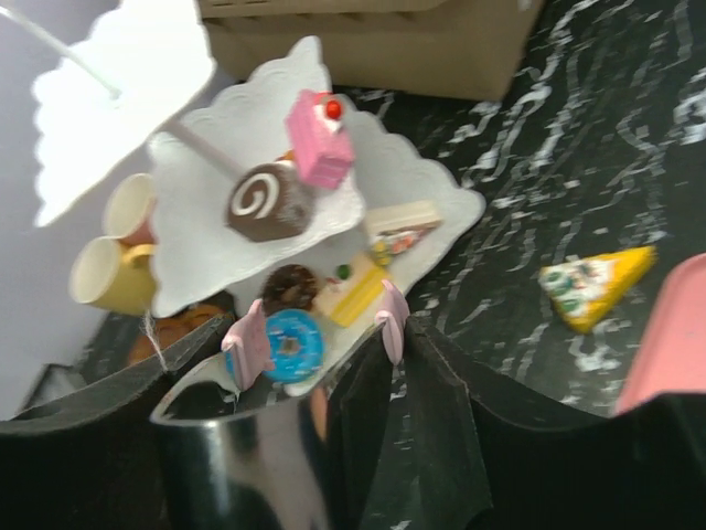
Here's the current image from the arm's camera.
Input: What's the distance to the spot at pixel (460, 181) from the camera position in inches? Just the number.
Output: 17.9
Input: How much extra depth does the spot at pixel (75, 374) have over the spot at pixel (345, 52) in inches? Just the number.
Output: 7.4
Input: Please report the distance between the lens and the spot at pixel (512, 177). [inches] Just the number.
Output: 16.9
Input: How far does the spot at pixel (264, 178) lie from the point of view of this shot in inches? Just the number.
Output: 13.5
